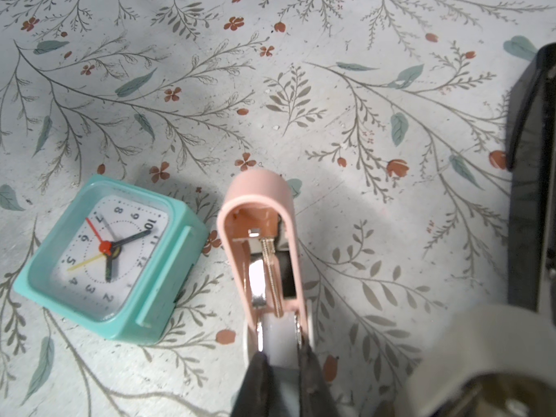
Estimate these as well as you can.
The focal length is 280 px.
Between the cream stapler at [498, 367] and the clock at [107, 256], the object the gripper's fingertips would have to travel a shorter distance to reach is the cream stapler.
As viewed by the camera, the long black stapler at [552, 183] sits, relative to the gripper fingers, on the right.
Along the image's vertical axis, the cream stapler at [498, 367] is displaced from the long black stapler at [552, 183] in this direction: down.
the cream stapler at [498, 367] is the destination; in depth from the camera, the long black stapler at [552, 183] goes closer
